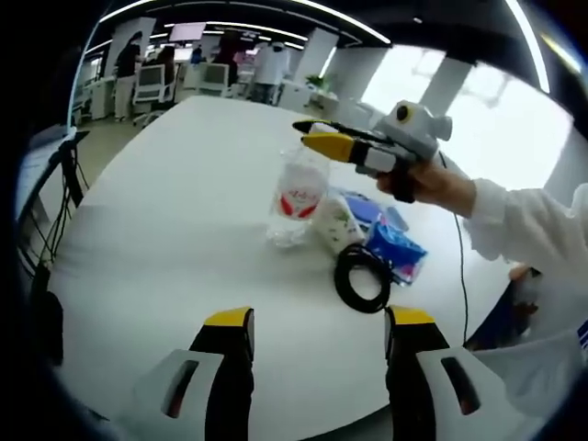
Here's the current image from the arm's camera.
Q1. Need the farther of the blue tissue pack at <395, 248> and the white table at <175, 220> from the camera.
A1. blue tissue pack

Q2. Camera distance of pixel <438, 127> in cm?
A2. 18.6

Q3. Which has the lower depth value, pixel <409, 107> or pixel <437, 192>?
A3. pixel <409, 107>

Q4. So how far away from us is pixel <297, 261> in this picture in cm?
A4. 28.1

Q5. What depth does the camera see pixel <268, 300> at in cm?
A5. 22.2

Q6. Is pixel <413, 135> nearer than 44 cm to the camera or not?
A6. yes

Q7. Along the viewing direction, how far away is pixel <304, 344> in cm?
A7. 19.9

